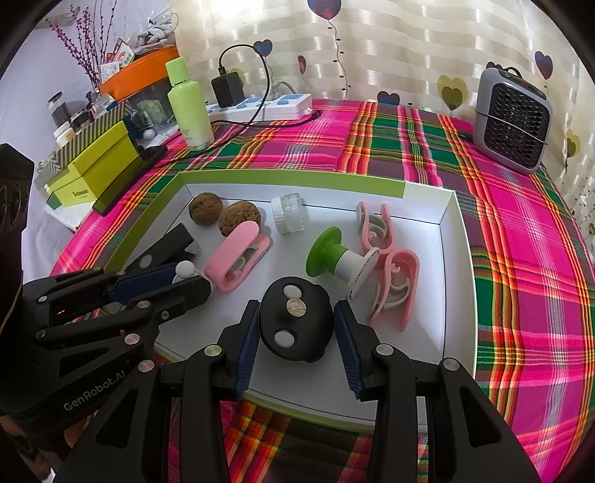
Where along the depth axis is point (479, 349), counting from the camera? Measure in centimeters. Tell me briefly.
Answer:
From the lens, point (479, 349) is about 9.4 cm away.
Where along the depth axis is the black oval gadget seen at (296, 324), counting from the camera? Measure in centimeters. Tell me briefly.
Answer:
From the lens, the black oval gadget seen at (296, 324) is about 10.6 cm away.
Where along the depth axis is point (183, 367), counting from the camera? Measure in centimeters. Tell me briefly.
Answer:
From the lens, point (183, 367) is about 7.0 cm away.
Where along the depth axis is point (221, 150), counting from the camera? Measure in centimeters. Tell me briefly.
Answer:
From the lens, point (221, 150) is about 28.1 cm away.
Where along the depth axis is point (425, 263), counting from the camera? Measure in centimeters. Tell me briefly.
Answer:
From the lens, point (425, 263) is about 13.6 cm away.
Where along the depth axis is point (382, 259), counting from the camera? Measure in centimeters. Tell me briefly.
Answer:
From the lens, point (382, 259) is about 12.8 cm away.
